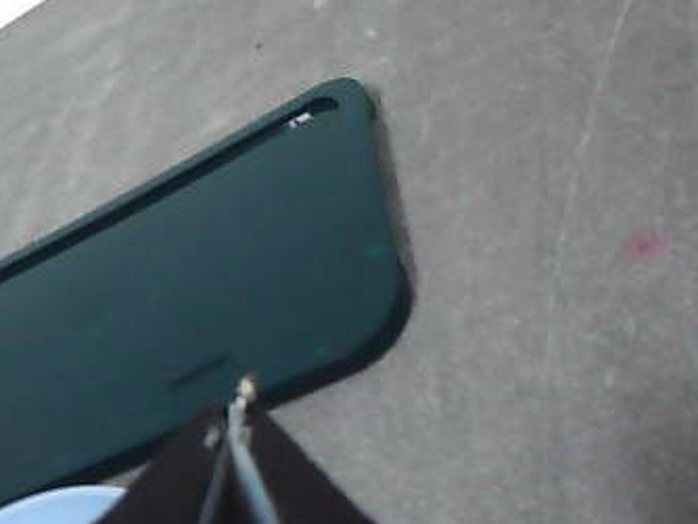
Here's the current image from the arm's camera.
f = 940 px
Input: Measure the gap from the fingertips to the black tray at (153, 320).
Output: The gap between the jaw tips and the black tray is about 25.3 centimetres.
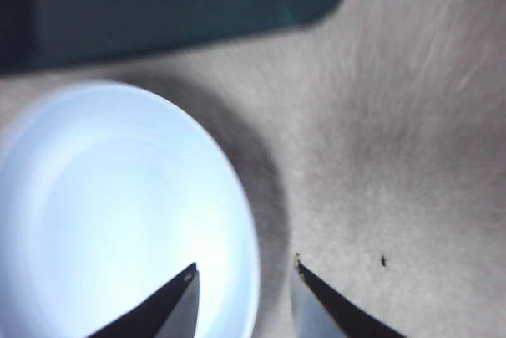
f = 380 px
Input: Measure the gap from the fingertips to the blue plate at (98, 243).
Output: The gap between the jaw tips and the blue plate at (98, 243) is about 15.5 centimetres.
